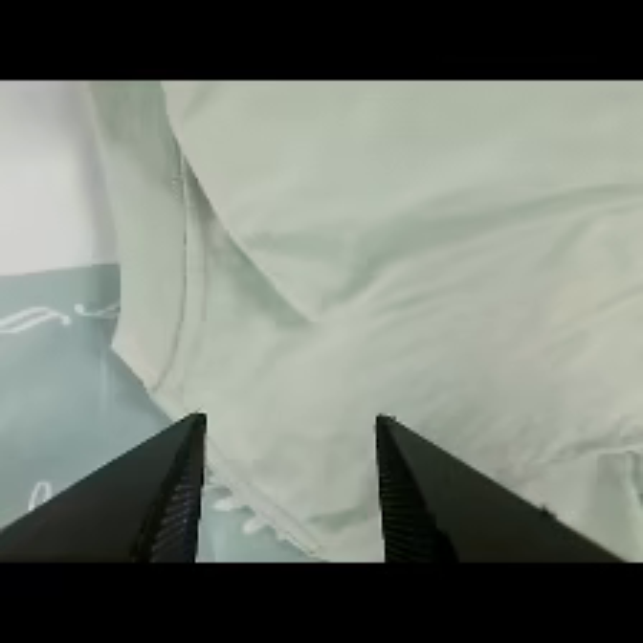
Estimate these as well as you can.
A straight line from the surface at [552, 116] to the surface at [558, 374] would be 14 centimeters long.
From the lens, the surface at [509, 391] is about 34 centimeters away.
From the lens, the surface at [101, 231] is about 23 centimeters away.
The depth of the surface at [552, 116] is 24 centimeters.
